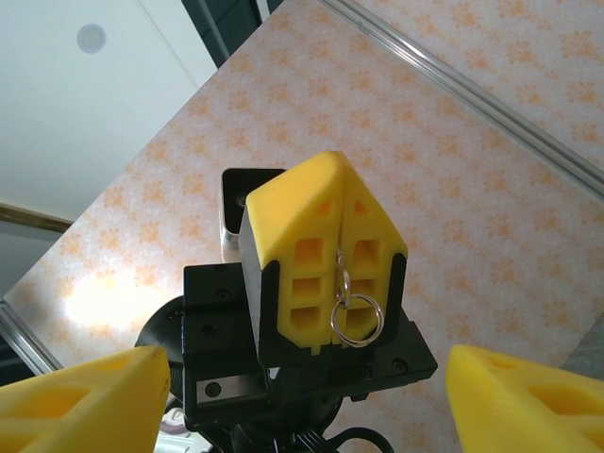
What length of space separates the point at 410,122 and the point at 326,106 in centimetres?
19.0

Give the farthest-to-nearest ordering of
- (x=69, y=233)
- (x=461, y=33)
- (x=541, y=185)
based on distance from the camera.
(x=69, y=233), (x=541, y=185), (x=461, y=33)

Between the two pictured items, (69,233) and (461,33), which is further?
(69,233)

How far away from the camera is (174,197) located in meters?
0.818

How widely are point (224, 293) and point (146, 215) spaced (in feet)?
2.384

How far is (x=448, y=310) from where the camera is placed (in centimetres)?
72.9

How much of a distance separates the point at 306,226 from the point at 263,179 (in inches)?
4.25

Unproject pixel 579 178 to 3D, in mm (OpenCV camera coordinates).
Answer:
(555, -90, 740)

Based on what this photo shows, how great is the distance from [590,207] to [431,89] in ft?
1.335

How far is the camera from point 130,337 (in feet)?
2.523

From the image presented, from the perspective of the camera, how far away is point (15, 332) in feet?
2.492

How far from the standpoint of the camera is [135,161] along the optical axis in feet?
2.764

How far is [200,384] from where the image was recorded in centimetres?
14.1

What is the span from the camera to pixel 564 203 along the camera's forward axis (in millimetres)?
749

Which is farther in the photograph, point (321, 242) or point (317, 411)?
point (317, 411)

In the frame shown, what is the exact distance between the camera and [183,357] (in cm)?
14.2

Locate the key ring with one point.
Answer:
[357, 316]

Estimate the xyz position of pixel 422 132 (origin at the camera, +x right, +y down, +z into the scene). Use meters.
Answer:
(0.254, -0.198, 0.803)
